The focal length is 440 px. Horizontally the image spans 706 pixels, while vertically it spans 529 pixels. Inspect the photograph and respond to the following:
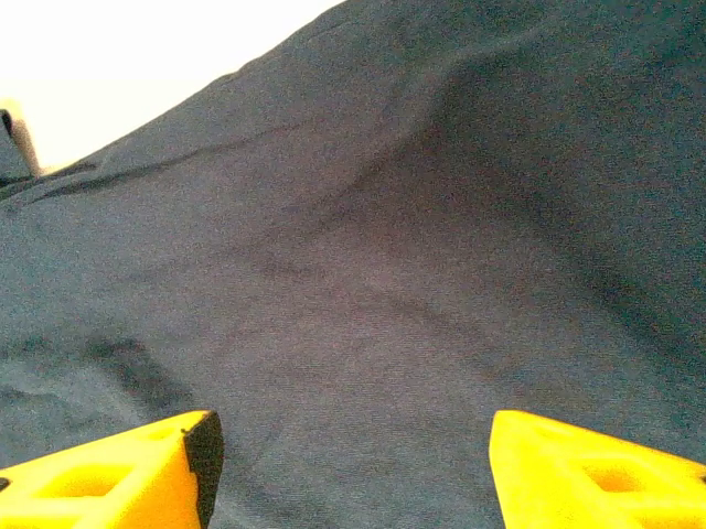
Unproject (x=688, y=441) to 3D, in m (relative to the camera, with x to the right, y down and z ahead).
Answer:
(0.090, 0.046, 0.115)

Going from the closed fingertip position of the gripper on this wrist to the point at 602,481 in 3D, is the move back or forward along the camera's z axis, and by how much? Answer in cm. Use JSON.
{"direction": "back", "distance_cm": 2.1}

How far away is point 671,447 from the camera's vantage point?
0.383ft

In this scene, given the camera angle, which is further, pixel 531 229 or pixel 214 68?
pixel 214 68

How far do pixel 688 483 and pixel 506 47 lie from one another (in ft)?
0.390

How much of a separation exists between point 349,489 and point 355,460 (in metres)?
0.012

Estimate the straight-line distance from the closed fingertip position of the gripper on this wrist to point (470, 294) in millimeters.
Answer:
64

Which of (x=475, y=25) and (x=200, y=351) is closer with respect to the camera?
(x=475, y=25)

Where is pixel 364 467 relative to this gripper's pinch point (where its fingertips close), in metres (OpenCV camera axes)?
(0.003, 0.036, 0.062)

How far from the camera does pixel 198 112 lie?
0.180m

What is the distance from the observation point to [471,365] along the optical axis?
0.453 ft

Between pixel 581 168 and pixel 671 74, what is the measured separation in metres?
0.031

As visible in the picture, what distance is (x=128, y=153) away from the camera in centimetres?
19.8

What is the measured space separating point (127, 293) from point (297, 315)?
0.306 ft

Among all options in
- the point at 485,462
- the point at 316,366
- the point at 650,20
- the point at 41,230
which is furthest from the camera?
the point at 41,230

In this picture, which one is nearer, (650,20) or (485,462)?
(650,20)

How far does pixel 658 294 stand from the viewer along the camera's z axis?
0.117 meters

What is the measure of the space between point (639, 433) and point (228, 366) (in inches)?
5.66

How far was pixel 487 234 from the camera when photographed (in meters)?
0.135

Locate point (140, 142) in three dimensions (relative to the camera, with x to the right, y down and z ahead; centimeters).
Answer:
(-9.6, -5.7, 19.5)

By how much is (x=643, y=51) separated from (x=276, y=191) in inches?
4.82

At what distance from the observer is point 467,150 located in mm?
136

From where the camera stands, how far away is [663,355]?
116 millimetres

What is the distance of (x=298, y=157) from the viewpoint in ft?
0.530

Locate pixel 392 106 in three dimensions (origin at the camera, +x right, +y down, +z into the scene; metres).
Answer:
(0.013, -0.055, 0.146)

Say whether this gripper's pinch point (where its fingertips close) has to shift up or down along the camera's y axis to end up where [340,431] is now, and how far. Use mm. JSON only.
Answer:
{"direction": "down", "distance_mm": 24}

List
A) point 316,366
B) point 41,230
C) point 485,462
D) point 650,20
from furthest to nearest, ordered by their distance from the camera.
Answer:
point 41,230 → point 316,366 → point 485,462 → point 650,20
